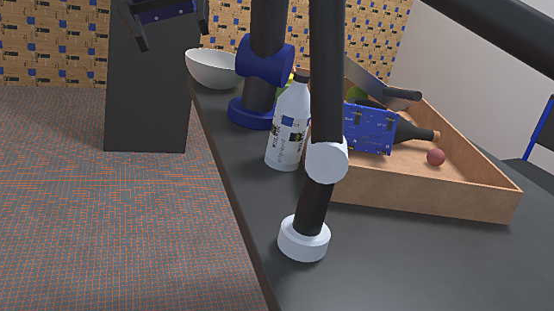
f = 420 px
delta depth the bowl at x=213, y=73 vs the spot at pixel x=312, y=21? About 0.607 m.
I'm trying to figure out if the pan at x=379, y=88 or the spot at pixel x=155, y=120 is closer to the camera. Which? Looks like the pan at x=379, y=88.
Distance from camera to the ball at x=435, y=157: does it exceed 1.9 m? no
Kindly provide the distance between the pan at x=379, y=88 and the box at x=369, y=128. Estimated: 0.159 m.
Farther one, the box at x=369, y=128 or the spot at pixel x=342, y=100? That would be the box at x=369, y=128.
